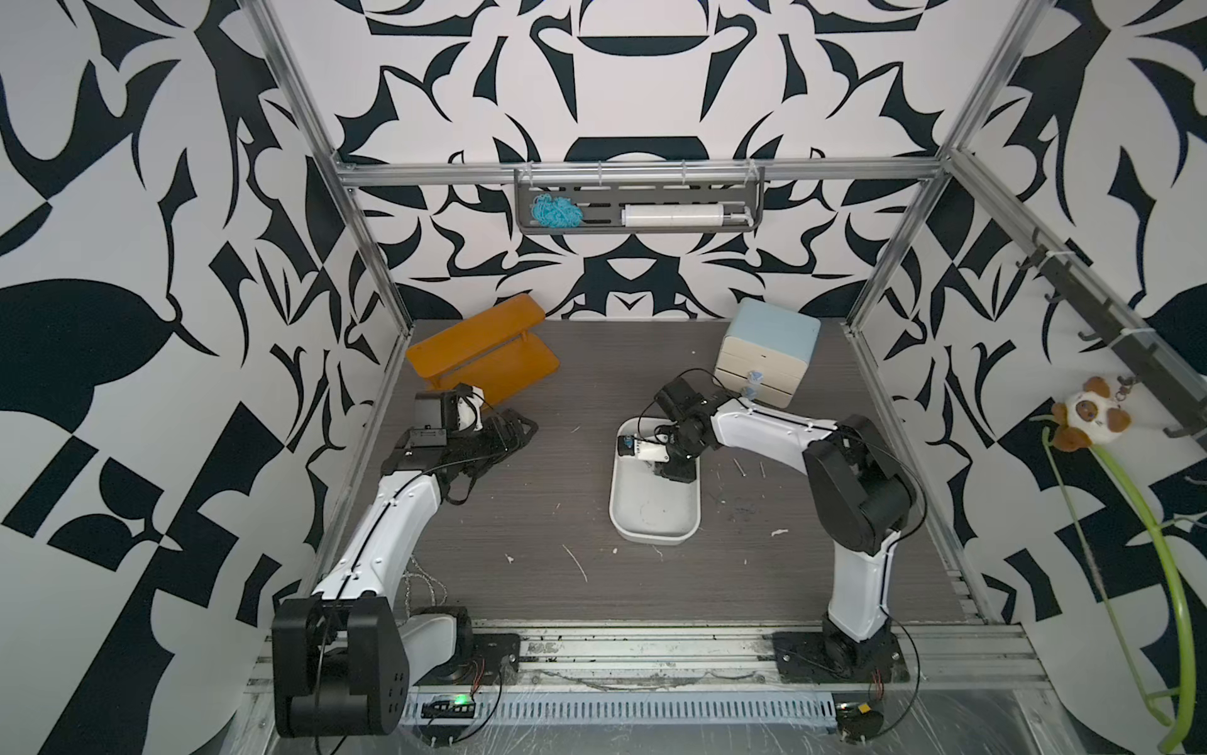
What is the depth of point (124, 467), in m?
0.546
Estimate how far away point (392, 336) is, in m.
1.239
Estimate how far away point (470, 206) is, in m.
1.015
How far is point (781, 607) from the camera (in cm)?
80.9
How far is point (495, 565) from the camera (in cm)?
84.7
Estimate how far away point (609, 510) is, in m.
0.846
